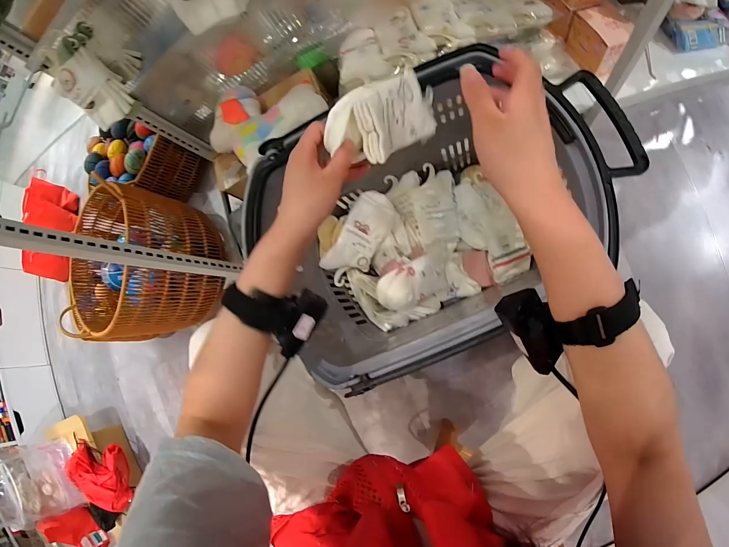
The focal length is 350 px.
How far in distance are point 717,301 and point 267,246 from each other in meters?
0.989

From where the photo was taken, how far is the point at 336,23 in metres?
0.676

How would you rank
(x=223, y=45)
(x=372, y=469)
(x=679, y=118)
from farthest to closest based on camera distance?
(x=679, y=118)
(x=223, y=45)
(x=372, y=469)

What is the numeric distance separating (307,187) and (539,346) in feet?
0.774

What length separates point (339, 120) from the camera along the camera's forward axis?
30.4cm

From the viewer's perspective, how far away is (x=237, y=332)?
297mm

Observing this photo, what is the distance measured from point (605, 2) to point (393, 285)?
2.587 ft

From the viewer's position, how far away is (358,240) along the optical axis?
2.188 feet

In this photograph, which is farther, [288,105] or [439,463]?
[288,105]

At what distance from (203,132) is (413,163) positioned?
1.678 ft

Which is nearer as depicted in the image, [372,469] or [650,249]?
[372,469]

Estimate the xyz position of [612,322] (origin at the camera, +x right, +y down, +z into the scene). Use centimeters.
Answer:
(15.9, 3.4, 18.4)

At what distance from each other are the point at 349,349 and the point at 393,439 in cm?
42.7

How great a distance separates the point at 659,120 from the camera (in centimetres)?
63.8

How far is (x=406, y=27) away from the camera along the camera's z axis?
0.518 metres

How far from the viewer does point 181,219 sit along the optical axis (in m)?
0.659

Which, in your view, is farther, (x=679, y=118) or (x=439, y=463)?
(x=679, y=118)

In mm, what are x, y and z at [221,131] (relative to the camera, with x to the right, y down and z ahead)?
(-292, -271, 610)

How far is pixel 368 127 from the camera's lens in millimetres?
307

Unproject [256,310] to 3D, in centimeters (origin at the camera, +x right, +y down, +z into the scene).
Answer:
(-10.0, 3.3, 30.9)

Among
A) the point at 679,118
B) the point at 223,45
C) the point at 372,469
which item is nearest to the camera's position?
the point at 372,469

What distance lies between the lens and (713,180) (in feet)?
1.863

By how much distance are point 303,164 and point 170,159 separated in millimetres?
614
